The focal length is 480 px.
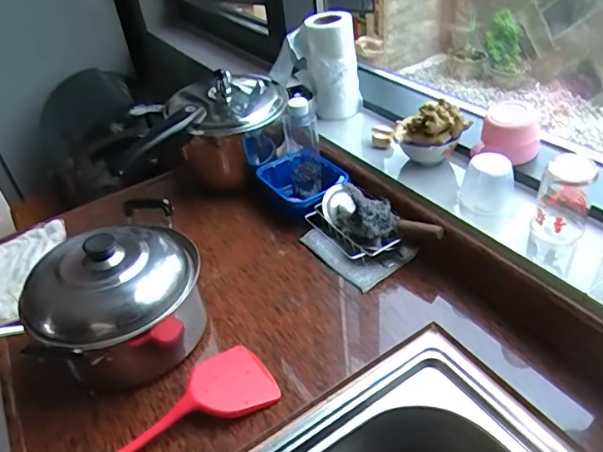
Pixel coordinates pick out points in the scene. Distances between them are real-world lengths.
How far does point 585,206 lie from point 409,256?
0.799ft

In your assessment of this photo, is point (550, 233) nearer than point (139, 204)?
Yes

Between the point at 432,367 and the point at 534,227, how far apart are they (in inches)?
8.85

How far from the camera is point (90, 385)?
61.5 cm

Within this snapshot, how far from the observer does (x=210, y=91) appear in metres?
0.844

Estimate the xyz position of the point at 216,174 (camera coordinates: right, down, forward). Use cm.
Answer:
(-17.3, -10.4, 98.4)

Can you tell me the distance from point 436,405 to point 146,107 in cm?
94.5

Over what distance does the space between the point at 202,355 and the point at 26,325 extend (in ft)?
0.689

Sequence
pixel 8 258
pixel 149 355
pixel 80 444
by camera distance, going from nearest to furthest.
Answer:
pixel 80 444 → pixel 149 355 → pixel 8 258

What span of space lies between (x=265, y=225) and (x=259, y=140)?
0.182 meters

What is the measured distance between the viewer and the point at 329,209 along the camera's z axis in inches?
31.06

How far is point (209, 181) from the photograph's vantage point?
989 millimetres

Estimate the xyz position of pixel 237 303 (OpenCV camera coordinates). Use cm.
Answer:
(-9.3, 11.2, 69.4)

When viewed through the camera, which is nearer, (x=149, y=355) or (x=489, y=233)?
(x=149, y=355)

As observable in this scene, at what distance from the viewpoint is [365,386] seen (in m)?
0.584

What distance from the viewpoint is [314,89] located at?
0.917m

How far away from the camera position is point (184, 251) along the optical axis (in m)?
0.650

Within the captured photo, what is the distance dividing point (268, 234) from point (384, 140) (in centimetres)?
25.2

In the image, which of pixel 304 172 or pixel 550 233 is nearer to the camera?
pixel 550 233

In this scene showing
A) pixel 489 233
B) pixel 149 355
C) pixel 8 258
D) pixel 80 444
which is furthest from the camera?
pixel 8 258

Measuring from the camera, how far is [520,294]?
603mm

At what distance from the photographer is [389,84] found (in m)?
1.063

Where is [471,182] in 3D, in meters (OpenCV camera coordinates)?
(0.236, -0.061, 0.672)
